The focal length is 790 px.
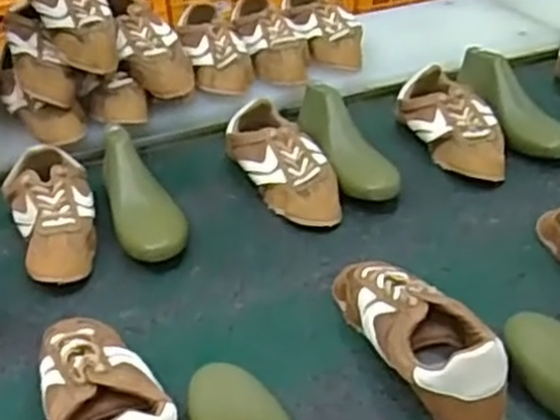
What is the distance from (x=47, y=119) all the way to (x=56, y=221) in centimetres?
22.9

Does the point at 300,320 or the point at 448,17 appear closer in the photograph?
the point at 300,320

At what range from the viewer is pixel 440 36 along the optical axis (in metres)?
1.29

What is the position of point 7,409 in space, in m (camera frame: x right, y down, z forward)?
(-0.251, 0.183, 0.709)

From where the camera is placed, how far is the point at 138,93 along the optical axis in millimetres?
1095

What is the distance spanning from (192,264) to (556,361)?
40.6 cm

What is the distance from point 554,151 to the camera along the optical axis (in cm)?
103.3

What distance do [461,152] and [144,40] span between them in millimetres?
465

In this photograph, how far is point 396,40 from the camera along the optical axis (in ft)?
4.20

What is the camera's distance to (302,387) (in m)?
0.70

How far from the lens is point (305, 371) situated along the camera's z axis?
0.72m

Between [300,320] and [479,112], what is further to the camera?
[479,112]

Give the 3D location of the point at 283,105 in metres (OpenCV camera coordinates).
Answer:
(0.004, -0.150, 1.130)

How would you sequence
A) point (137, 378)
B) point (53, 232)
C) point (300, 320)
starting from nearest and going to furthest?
point (137, 378)
point (300, 320)
point (53, 232)

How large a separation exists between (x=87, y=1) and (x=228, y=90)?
23.0 cm

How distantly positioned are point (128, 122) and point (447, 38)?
0.55m

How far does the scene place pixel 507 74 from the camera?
110.7 centimetres

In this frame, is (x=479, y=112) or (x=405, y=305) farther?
(x=479, y=112)

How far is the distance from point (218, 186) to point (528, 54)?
1.867ft

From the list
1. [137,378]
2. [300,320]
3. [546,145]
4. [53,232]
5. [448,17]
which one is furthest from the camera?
[448,17]

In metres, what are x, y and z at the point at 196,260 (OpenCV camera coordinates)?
(-0.095, 0.058, 0.891)

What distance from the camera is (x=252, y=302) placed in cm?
81.7

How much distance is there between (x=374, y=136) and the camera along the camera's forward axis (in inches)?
45.43
